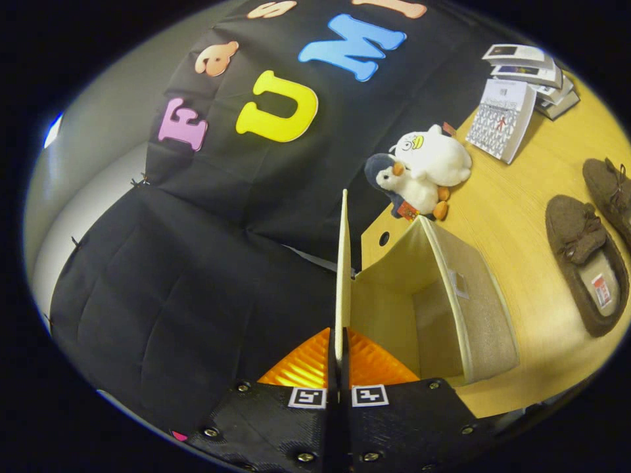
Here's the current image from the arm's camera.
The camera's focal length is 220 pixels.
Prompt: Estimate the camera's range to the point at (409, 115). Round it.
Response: Roughly 61 centimetres.

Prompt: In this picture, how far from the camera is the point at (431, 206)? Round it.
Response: The camera is 46 centimetres from the point at (431, 206).

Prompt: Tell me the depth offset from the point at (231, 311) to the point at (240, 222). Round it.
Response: It's 30 centimetres farther away.

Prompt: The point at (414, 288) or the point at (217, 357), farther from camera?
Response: The point at (217, 357) is further.

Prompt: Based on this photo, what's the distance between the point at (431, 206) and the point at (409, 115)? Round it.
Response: Roughly 46 centimetres in a straight line.

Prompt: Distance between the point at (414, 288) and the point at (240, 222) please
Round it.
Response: It comes to 97 centimetres.

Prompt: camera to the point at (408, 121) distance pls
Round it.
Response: Roughly 63 centimetres from the viewpoint.

